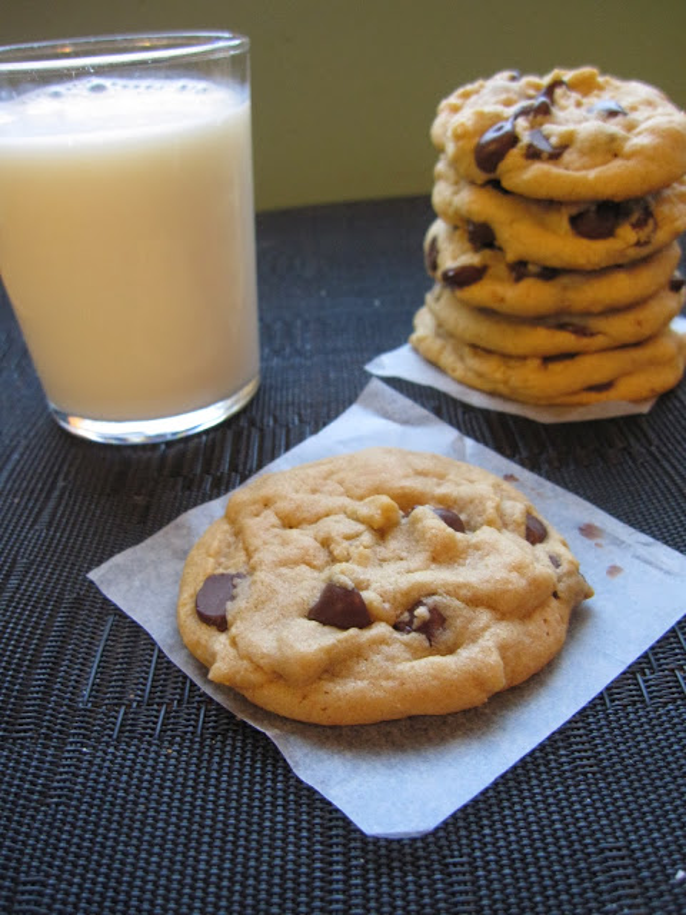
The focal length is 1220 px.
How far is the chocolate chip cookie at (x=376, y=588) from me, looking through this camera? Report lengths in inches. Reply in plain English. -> The chocolate chip cookie at (x=376, y=588) appears at a camera distance of 9.9 in.
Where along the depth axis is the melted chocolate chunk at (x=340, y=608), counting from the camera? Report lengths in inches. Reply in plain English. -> The melted chocolate chunk at (x=340, y=608) has a depth from the camera of 9.7 in.
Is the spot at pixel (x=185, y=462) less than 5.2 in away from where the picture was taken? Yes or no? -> no
